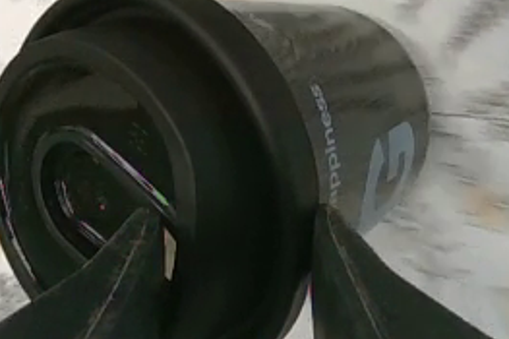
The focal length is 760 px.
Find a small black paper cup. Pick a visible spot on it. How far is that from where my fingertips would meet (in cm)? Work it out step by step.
Where the fingertips would meet: pixel (239, 228), depth ≈ 14.9 cm
Small black paper cup: pixel (231, 117), depth ≈ 14.1 cm
Ahead = object depth − fingertip depth = 14.1 − 14.9 = -0.8 cm
Right of the fingertips ≈ -0.1 cm
Down from the fingertips ≈ -2.2 cm
Distance = √(ahead² + right² + down²) = √((-0.8)² + (-0.1)² + (-2.2)²) = 2.3 cm
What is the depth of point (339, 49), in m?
0.186
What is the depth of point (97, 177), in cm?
15.7
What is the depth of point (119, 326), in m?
0.094
